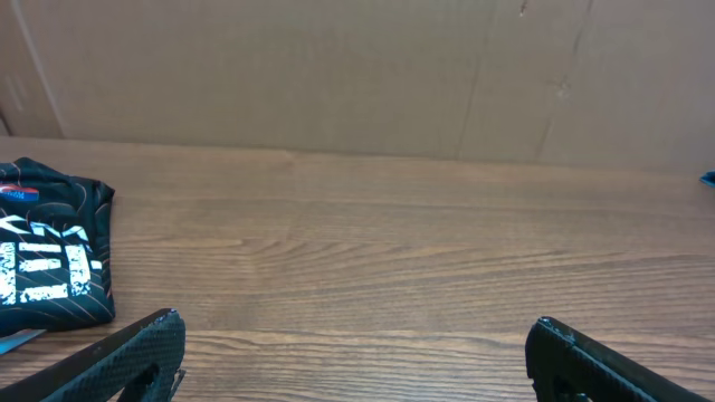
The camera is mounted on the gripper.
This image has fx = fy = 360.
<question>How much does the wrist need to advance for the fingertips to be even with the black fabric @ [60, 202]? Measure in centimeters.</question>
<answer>23.3 centimeters.</answer>
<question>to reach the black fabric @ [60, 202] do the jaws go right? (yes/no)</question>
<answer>No.</answer>
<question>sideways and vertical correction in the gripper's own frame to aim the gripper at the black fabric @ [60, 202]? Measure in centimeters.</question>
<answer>Left by 28.1 centimeters and down by 7.8 centimeters.</answer>
